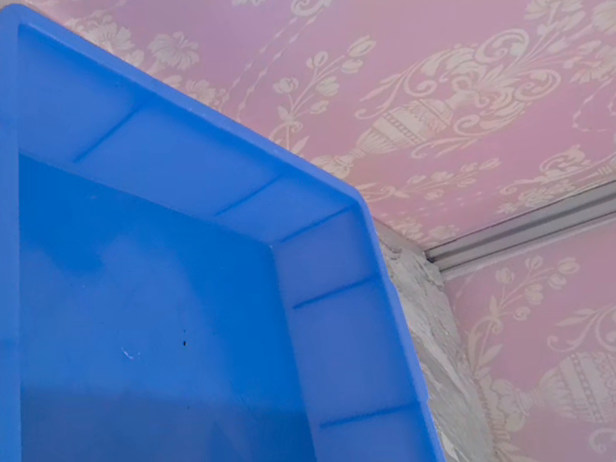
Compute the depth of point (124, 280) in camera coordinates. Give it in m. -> Roughly 0.387 meters
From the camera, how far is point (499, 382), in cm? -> Roughly 94.1 centimeters
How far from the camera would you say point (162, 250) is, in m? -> Roughly 0.432 meters
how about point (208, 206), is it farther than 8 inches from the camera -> Yes
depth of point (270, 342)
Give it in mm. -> Roughly 505 millimeters
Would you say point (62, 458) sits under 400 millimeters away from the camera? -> Yes
